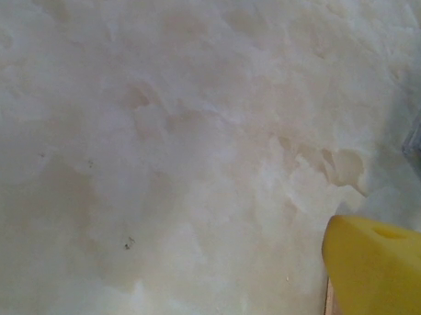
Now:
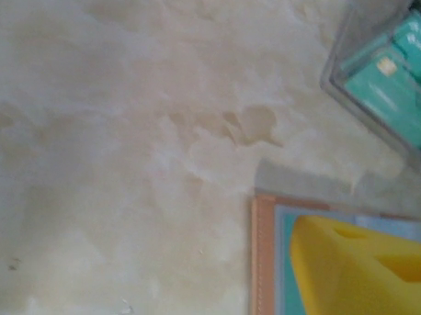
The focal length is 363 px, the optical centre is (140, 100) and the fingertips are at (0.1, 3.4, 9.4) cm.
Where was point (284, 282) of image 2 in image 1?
out of view
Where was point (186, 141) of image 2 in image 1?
[289, 167]
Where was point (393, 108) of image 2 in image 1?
out of view
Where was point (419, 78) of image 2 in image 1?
out of view
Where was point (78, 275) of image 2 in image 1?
[182, 270]
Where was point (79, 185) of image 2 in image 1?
[195, 180]
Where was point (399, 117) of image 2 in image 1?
out of view
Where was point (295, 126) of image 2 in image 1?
[378, 180]
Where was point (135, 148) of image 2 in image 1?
[246, 159]
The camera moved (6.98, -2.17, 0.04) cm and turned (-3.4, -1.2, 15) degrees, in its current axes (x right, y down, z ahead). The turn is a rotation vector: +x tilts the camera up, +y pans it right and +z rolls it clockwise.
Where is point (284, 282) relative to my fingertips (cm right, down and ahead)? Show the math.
Match in image 1: out of view, so can't triangulate
Depth ≈ 19.8 cm
Right of the camera ≈ 7.9 cm
Down from the camera ≈ 10.1 cm
From the fingertips = (right, down, depth) - fingertips = (7.9, 10.1, 19.8) - (0.1, 3.4, 9.4) = (7.8, 6.7, 10.4) cm
Between the fingers? no
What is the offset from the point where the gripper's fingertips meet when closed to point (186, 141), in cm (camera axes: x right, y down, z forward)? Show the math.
Match in image 1: (289, 167)
Lens distortion: small
With the camera's turn undone = (289, 167) rotated by (3.4, 1.2, -15) degrees = (307, 104)
Parallax in x = 307 - 186 = 121 px
Pixels from centre = 307 - 140 = 167 px
Depth = (focal length × move right - pixels from centre × move ahead) / parallax = (363 × 6.98 - 167 × 0.04) / 121 = (2533.74 - 6.68) / 121 = 2527.06 / 121 = 20.9 cm
Right of the camera = (x - centre x) × depth / focal length = (186 - 140) × 20.9 / 363 = 2.6 cm
Down from the camera = (y - centre y) × depth / focal length = (141 - 100) × 20.9 / 363 = 2.4 cm
From the fingertips = (right, down, depth) - fingertips = (2.6, 2.4, 20.9) - (0.1, 3.4, 9.4) = (2.5, -1.0, 11.5) cm
Between the fingers? no
